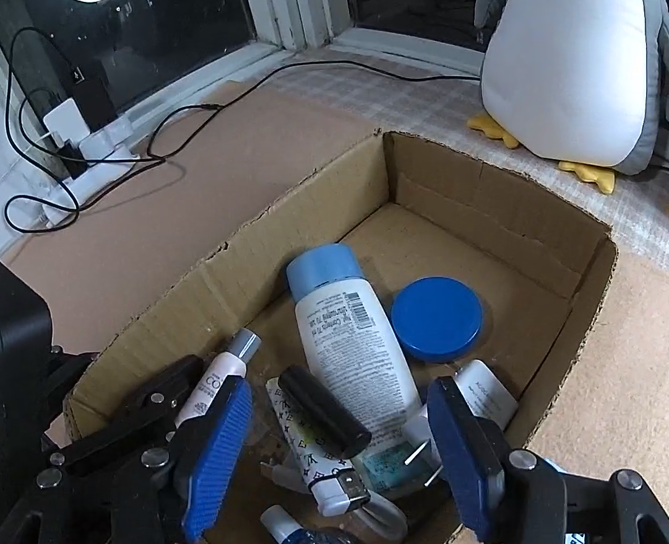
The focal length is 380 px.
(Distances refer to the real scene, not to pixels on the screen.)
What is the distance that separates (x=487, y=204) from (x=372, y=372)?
0.417ft

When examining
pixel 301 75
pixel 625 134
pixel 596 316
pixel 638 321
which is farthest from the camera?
pixel 301 75

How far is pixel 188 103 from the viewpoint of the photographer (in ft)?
1.53

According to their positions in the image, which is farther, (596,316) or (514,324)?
(514,324)

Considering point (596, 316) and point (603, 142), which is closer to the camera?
point (596, 316)

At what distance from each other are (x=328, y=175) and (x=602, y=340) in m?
0.20

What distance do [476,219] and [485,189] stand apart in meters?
0.03

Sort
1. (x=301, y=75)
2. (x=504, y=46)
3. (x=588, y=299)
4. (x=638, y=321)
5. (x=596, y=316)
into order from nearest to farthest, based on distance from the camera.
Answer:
(x=596, y=316) → (x=588, y=299) → (x=638, y=321) → (x=504, y=46) → (x=301, y=75)

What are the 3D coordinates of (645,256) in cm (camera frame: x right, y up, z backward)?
(24.0, 1.5, -22.4)

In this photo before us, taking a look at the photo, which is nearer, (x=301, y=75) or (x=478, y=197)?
(x=478, y=197)

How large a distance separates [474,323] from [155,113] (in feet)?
1.58

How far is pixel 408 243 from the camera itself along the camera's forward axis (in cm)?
25.5

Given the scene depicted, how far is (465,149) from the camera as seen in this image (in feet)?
1.06

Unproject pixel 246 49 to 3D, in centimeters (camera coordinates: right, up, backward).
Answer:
(-14.1, 35.7, -52.7)

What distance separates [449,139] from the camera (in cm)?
33.7

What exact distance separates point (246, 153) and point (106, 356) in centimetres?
25.9

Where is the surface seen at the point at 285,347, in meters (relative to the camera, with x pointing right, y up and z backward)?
(-0.029, -0.045, -0.224)

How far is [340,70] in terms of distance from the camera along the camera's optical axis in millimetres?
470

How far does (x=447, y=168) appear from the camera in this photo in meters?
0.23

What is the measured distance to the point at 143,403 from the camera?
166 mm

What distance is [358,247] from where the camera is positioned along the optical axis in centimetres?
25.8

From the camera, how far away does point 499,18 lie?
28.0cm

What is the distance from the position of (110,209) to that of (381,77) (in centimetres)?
35.9
